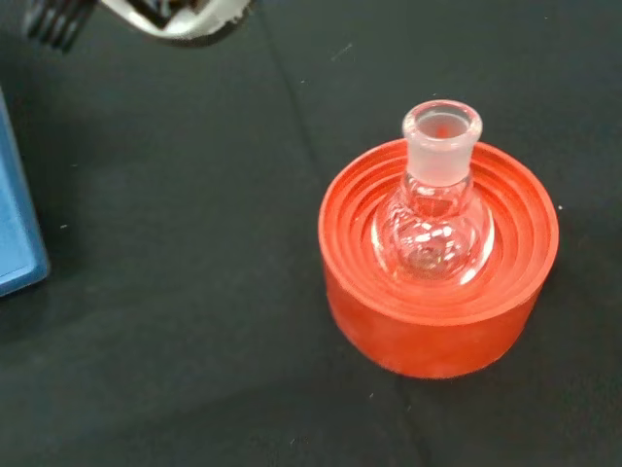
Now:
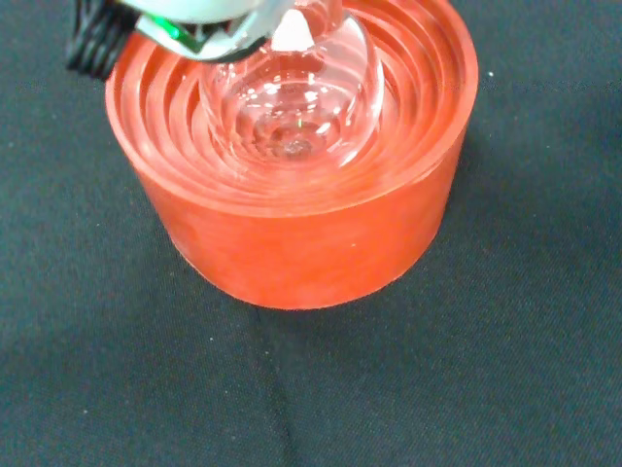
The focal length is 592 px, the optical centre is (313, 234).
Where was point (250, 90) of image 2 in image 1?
[408, 237]
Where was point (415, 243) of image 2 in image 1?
[513, 337]
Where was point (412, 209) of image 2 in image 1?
[516, 319]
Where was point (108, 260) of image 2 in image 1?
[295, 337]
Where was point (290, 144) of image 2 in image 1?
[432, 271]
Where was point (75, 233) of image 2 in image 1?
[271, 317]
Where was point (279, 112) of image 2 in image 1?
[424, 251]
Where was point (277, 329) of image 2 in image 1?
[416, 392]
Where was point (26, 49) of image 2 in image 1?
[221, 178]
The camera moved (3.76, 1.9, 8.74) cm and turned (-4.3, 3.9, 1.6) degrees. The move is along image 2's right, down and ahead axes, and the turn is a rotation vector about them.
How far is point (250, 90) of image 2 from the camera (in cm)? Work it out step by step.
Same point in image 1: (408, 237)
Lens distortion: small
With the camera's turn undone = (408, 237) rotated by (4.3, -3.9, -1.6) degrees = (367, 191)
Disparity in x = 367 - 250 = 117 px
Pixels from centre = 367 - 313 = 54 px
Depth = (focal length · move right - pixels from centre · move ahead) / disparity = (592 · 3.76 - 54 · 8.74) / 117 = (2225.92 - 471.96) / 117 = 1753.96 / 117 = 15.0 cm
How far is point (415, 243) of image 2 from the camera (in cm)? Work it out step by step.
Same point in image 1: (513, 337)
Lens distortion: small
With the camera's turn undone = (513, 337) rotated by (4.3, -3.9, -1.6) degrees = (469, 285)
Disparity in x = 469 - 415 = 54 px
Pixels from centre = 469 - 313 = 156 px
Depth = (focal length · move right - pixels from centre · move ahead) / disparity = (592 · 3.76 - 156 · 8.74) / 54 = (2225.92 - 1363.44) / 54 = 862.48 / 54 = 16.0 cm
